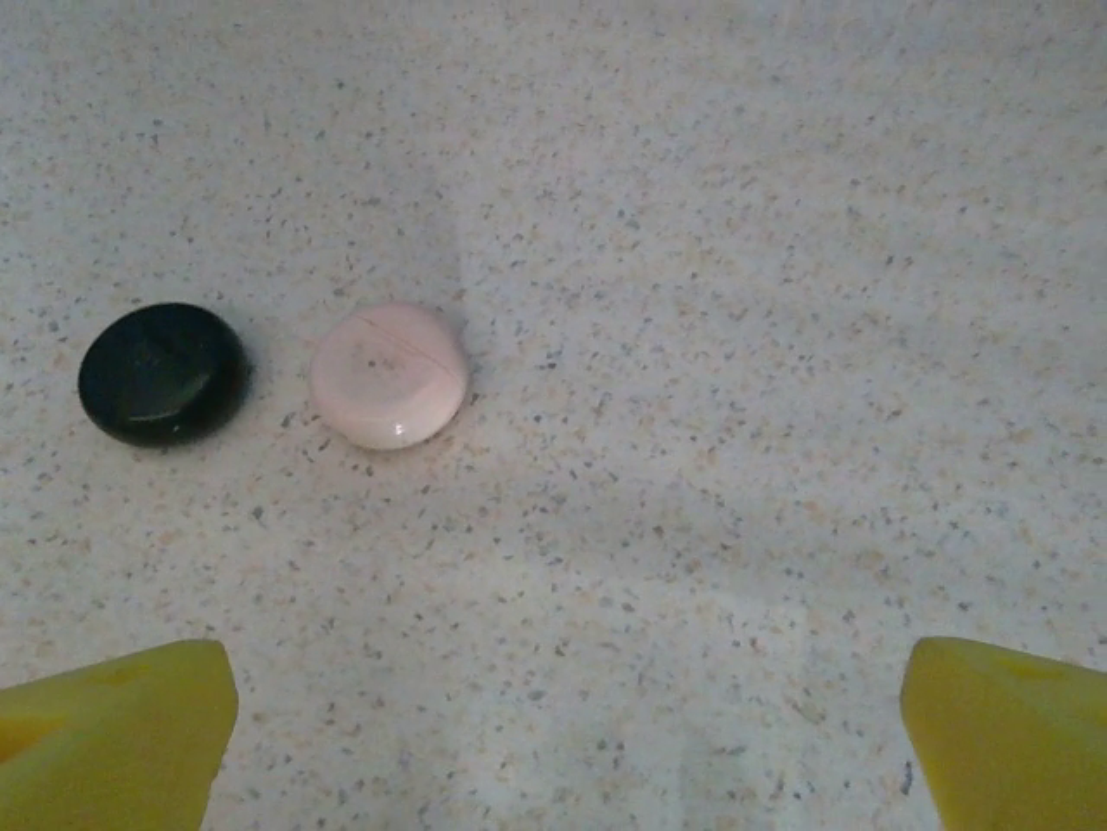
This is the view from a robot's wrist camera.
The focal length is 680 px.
**Question:** What's the actual width across the case?
**Answer:** 0.049 m.

**Question:** Tell me if the pink disc would slide into a 0.1 m opening without touching the sides.
**Answer:** Yes.

**Question:** Need depth of the pink disc from the camera.
**Answer:** 0.202 m.

**Question:** Estimate how far from the lens the case is.
**Answer:** 0.207 m.

